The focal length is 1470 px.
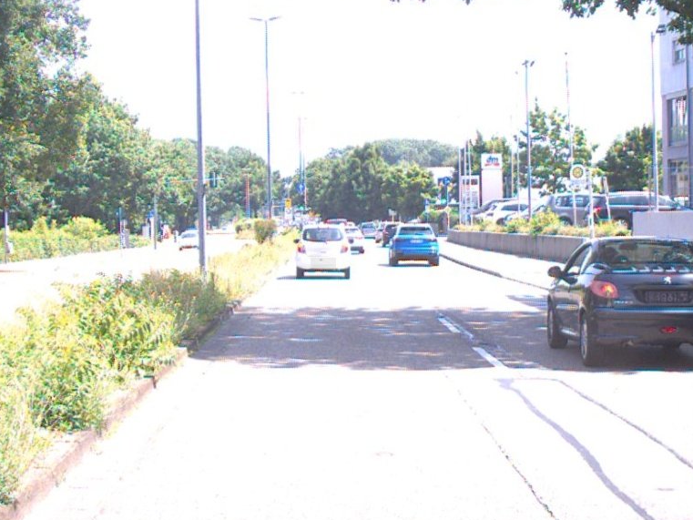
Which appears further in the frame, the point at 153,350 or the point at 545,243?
the point at 545,243

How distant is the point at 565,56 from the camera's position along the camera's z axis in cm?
5379

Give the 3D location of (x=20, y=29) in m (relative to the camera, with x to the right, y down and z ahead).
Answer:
(-13.06, -8.83, 58.95)

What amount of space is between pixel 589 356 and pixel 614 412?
16.7 ft

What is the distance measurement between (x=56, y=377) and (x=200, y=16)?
21.5 meters

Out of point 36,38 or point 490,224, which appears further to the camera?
point 490,224

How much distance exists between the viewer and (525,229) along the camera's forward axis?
64.8m

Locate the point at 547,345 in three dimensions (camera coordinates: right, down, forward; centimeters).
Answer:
(258, 105, 1883)

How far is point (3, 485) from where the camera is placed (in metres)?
7.41

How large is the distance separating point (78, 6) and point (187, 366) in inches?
1813

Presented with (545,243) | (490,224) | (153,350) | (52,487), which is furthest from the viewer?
(490,224)

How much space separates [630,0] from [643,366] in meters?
7.86

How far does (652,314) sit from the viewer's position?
49.3 feet

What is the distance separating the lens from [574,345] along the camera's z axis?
17.8 meters

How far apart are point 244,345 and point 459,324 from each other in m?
5.08

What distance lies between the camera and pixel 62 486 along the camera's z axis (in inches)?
335

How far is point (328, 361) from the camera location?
53.8 feet

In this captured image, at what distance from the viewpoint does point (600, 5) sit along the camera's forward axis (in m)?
26.9

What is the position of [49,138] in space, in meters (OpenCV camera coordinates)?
(-11.89, -4.63, 58.97)

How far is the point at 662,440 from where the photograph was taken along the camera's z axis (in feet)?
34.7

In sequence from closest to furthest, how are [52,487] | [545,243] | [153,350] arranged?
[52,487]
[153,350]
[545,243]

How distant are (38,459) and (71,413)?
1264mm

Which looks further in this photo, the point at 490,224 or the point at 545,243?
the point at 490,224
